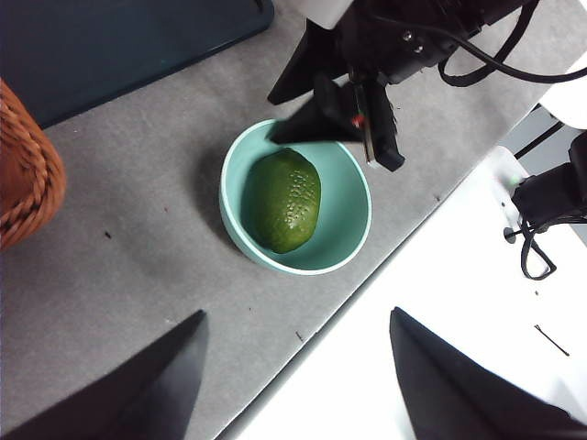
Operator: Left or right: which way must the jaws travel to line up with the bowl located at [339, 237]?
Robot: right
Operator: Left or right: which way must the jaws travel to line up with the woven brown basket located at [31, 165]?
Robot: left
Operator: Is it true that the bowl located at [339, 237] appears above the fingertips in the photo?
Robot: yes
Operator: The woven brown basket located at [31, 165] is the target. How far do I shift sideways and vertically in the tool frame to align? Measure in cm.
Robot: left 14.3 and up 2.1
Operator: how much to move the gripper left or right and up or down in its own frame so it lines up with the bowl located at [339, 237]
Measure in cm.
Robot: right 3.0 and down 5.7
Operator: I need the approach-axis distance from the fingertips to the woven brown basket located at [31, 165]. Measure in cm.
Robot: 11.3
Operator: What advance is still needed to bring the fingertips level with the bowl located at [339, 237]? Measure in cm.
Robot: 19.9
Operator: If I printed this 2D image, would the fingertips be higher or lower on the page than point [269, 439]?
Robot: higher
